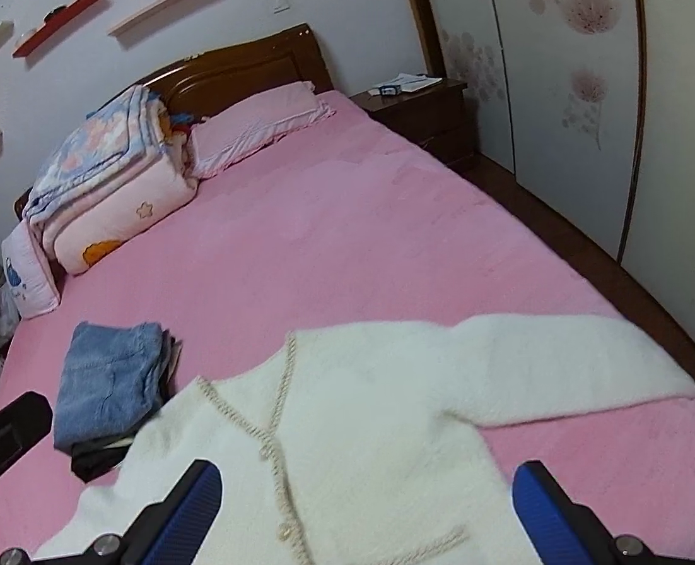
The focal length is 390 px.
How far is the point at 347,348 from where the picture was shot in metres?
0.590

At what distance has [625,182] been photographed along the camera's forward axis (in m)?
1.012

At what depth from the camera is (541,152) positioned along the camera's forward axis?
1.446 metres

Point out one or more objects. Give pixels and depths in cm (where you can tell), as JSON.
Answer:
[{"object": "nightstand", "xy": [417, 104], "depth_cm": 163.7}, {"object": "pillow", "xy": [253, 122], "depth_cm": 153.1}, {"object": "dark garment", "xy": [113, 387], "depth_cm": 62.4}, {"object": "wardrobe", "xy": [681, 109]}]

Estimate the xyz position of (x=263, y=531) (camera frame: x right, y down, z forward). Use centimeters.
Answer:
(-11.5, 31.4, 41.3)

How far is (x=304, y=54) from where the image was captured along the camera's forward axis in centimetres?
165.6

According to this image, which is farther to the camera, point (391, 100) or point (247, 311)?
point (391, 100)

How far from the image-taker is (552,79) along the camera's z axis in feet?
3.732

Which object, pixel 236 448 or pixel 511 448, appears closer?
pixel 511 448

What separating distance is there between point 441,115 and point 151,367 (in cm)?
166.7

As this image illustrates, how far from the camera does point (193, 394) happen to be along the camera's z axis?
1.983 feet

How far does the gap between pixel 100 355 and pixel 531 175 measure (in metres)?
1.775

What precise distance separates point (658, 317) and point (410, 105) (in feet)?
4.454

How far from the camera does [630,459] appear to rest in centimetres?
33.6

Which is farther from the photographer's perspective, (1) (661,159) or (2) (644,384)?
(1) (661,159)

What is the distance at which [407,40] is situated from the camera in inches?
72.13

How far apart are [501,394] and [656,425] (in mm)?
226

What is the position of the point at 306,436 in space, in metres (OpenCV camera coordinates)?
(-0.058, 0.211, 0.502)
